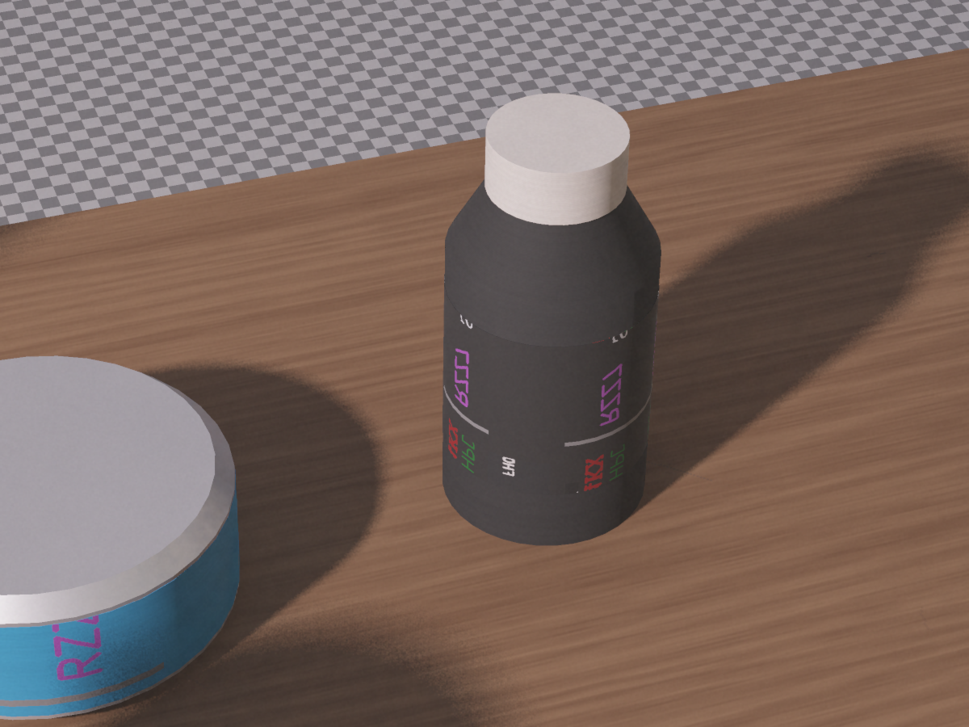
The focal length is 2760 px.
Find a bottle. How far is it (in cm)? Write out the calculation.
Pixel: (549, 329)
Opposite edges: (546, 545), (556, 94)
Apparent size = √((556 − 546)² + (545 − 94)²) = 451 px
Physical size ≈ 10.2 cm
Distance = focal length × physical size ÷ apparent size = 2760 × 10.2 ÷ 451 = 62.4 cm
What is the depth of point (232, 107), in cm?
227.6
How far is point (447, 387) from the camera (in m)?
0.607
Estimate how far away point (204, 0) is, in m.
2.409
